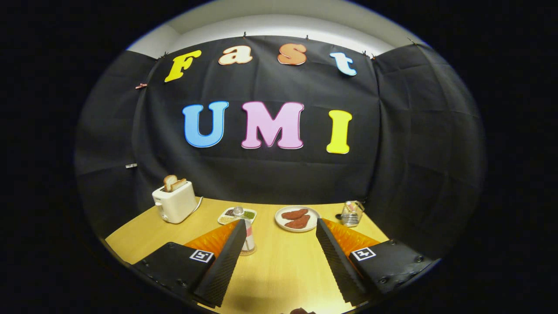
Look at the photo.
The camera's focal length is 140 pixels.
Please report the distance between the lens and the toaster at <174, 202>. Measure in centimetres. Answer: Around 44.8 cm.
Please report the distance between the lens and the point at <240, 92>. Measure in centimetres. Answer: Around 73.6 cm.
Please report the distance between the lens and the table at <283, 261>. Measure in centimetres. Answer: Around 33.6 cm.
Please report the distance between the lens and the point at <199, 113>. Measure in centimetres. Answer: Around 73.0 cm.
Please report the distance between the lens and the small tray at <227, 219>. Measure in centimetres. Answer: Around 54.3 cm.
